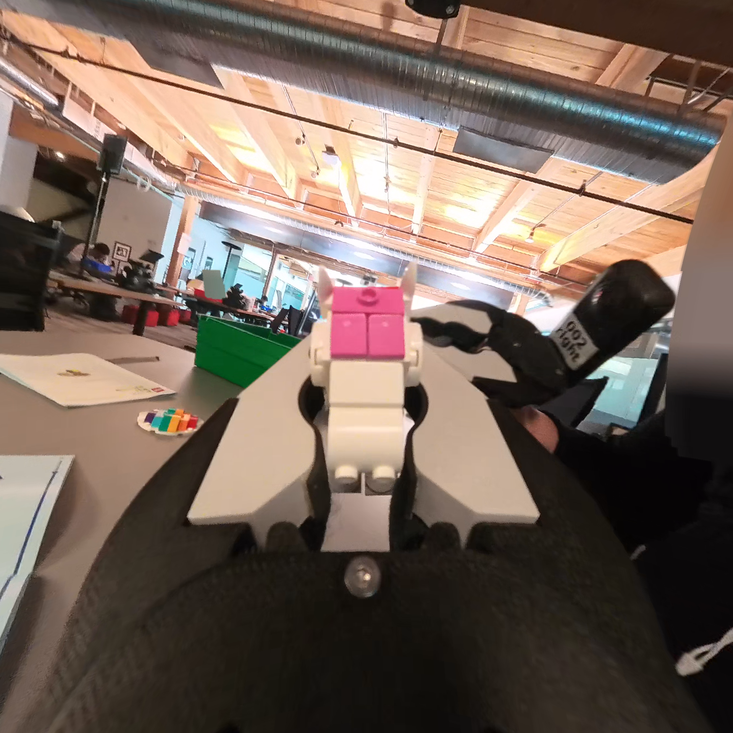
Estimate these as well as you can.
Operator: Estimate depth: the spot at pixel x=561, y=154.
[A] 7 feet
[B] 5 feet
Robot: A
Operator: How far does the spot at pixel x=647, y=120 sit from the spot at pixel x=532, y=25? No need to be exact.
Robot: 4 feet.
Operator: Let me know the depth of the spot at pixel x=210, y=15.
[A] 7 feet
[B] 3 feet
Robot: A
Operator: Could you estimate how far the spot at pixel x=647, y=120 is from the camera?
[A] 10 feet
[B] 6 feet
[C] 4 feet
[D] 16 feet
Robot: B
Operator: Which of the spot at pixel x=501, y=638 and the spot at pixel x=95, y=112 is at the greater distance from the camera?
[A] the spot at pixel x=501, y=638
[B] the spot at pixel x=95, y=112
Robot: B
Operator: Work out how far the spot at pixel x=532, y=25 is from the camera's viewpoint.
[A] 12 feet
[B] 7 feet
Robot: B
